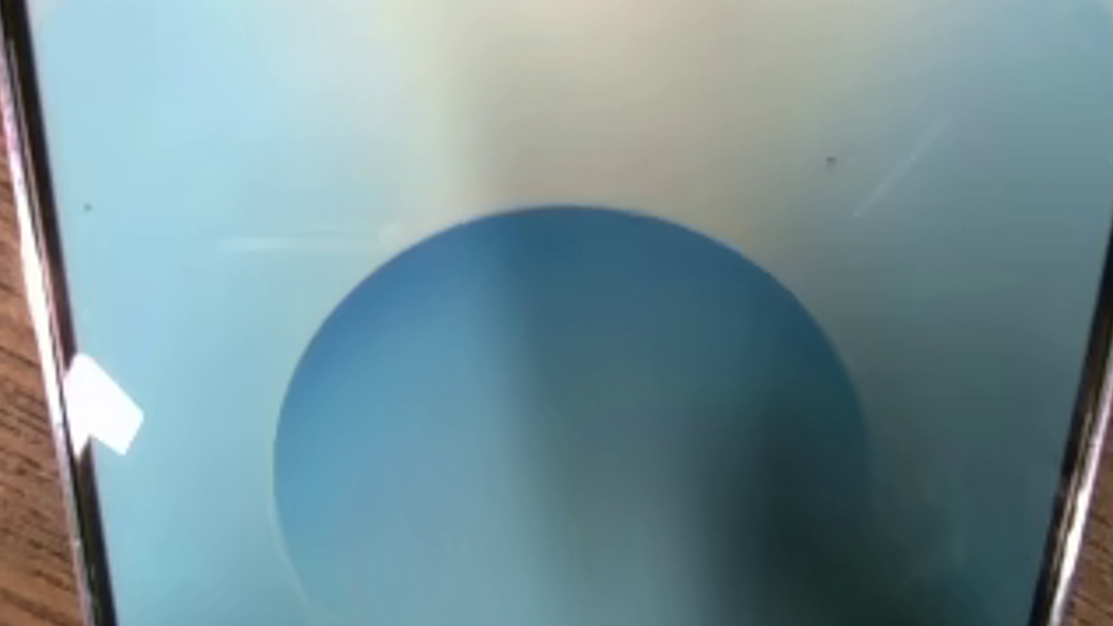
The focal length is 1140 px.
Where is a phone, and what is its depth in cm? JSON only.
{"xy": [593, 99], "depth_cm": 6.0}
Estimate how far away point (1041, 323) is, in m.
0.065
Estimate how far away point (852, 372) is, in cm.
6.5
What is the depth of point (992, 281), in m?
0.064
